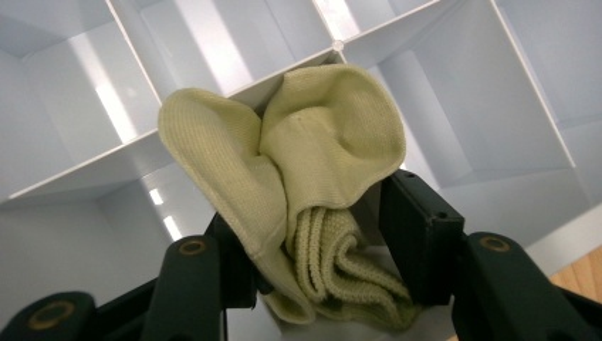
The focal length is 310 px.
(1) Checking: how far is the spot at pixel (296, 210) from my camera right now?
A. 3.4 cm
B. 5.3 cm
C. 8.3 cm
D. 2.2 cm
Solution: C. 8.3 cm
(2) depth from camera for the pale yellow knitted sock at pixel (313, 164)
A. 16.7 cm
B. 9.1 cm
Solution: B. 9.1 cm
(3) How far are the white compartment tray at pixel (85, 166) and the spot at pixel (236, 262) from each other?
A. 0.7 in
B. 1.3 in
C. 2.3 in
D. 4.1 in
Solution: C. 2.3 in
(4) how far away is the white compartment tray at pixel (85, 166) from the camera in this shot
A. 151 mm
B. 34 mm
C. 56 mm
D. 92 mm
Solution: D. 92 mm
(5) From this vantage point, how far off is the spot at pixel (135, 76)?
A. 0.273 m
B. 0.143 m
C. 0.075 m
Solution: B. 0.143 m
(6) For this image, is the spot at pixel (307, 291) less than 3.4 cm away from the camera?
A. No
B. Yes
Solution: A. No
